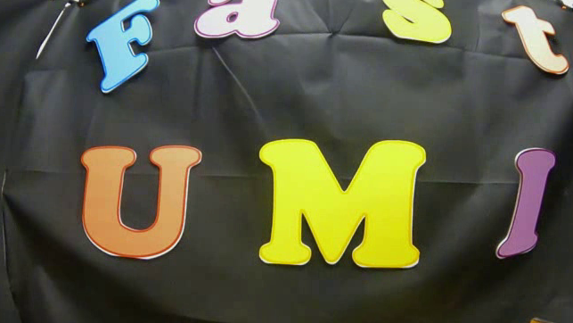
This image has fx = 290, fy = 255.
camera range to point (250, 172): 56.4 centimetres
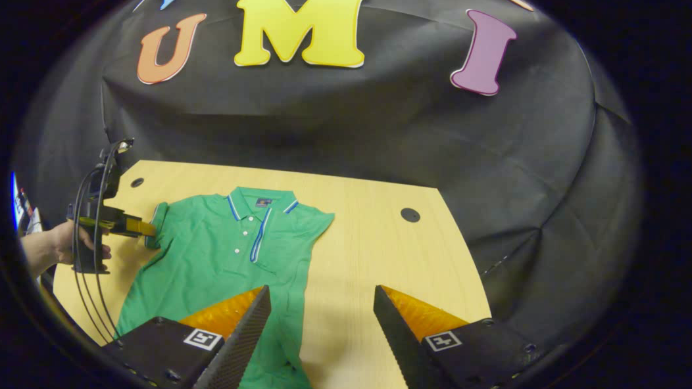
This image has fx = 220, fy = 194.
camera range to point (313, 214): 46.9 centimetres
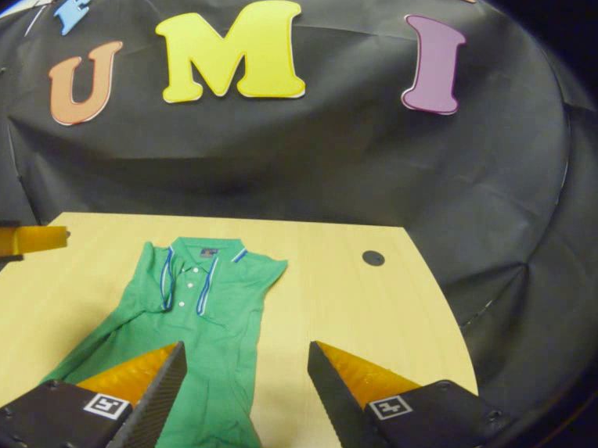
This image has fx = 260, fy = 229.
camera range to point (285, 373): 30.0 centimetres
